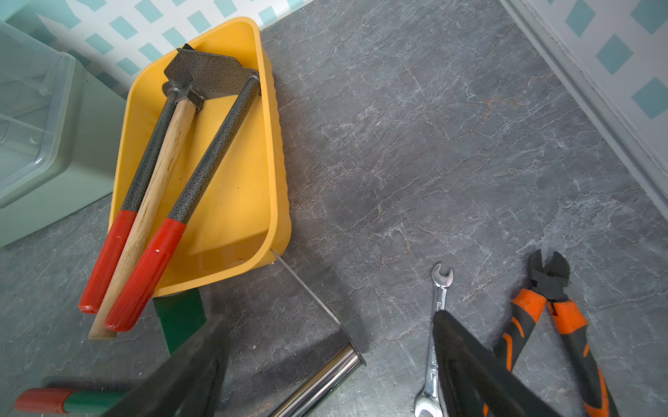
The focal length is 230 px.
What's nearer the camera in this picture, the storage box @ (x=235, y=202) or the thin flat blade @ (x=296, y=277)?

thin flat blade

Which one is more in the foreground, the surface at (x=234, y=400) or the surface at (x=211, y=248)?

surface at (x=234, y=400)

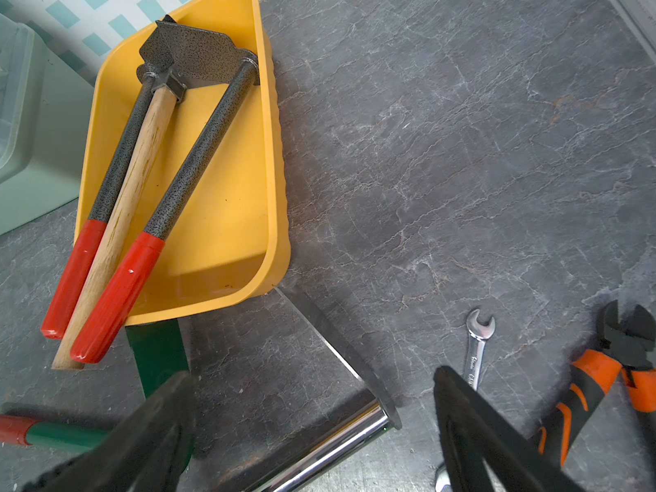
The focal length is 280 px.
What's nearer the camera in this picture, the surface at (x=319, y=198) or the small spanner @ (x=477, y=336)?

small spanner @ (x=477, y=336)

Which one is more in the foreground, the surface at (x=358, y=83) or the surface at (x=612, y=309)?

surface at (x=612, y=309)

